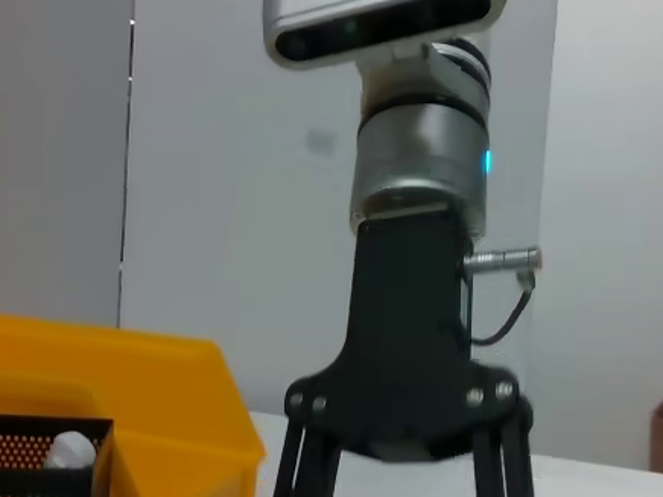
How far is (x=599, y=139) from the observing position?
260.4 centimetres

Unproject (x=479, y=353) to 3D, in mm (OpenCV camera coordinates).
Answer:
(133, 95, 845)

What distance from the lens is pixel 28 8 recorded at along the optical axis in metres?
0.740

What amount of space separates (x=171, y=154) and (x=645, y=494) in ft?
1.685

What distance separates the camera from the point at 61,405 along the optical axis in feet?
1.303

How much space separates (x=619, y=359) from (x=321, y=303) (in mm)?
1990

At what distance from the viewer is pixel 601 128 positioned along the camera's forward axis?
102.28 inches

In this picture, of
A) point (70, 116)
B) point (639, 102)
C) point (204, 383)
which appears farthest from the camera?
point (639, 102)

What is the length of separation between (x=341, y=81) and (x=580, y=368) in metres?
2.013

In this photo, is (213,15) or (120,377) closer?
(120,377)

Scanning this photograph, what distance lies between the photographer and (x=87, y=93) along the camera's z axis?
831mm

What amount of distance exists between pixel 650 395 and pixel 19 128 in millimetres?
2294

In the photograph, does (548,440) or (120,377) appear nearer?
(120,377)

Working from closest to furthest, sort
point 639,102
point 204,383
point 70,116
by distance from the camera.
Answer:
point 204,383 → point 70,116 → point 639,102

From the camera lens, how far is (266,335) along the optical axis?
0.885 meters

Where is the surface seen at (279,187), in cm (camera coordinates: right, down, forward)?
(-5.0, -5.8, 87.8)

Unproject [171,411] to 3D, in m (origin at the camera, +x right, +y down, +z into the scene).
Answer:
(-0.091, 0.093, 0.523)

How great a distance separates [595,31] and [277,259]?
195.1cm

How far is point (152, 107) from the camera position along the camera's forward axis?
0.901 meters

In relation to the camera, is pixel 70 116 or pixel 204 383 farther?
pixel 70 116

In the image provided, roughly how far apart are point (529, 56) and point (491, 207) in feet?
0.443

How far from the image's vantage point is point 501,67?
837 millimetres

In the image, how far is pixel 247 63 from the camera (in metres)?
0.881
